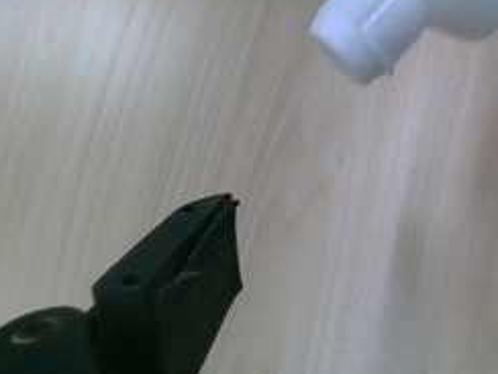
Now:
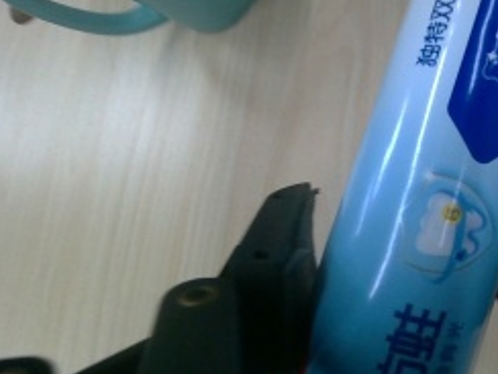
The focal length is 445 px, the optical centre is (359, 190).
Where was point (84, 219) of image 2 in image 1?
[61, 97]
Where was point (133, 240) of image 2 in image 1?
[120, 125]
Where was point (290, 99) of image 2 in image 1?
out of view
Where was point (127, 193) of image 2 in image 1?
[116, 72]
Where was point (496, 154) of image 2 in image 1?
moved
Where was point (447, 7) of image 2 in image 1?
out of view
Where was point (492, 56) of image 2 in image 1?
out of view
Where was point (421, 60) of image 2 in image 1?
out of view
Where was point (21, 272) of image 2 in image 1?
out of view
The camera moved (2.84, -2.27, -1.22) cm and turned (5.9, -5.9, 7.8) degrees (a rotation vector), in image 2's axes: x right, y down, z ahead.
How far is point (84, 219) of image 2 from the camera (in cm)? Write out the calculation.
Same point in image 1: (61, 97)
Lens distortion: small
Corrected for the turn = (61, 97) rotated by (-5.9, 5.9, -7.8) degrees = (120, 183)
Disparity in x = 120 - 84 = 36 px
Pixels from centre = 120 - 359 = -239 px
Depth = (focal length * move right - pixels from centre * move ahead) / disparity = (445 * 2.84 - (-239) * (-1.22)) / 36 = (1263.8 - 291.58) / 36 = 972.22 / 36 = 27.0 cm
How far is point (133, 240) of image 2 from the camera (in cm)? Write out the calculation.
Same point in image 1: (120, 125)
Lens distortion: small
Corrected for the turn = (120, 125) rotated by (-5.9, 5.9, -7.8) degrees = (174, 201)
Disparity in x = 174 - 133 = 41 px
Pixels from centre = 174 - 359 = -185 px
Depth = (focal length * move right - pixels from centre * move ahead) / disparity = (445 * 2.84 - (-185) * (-1.22)) / 41 = (1263.8 - 225.7) / 41 = 1038.1 / 41 = 25.3 cm
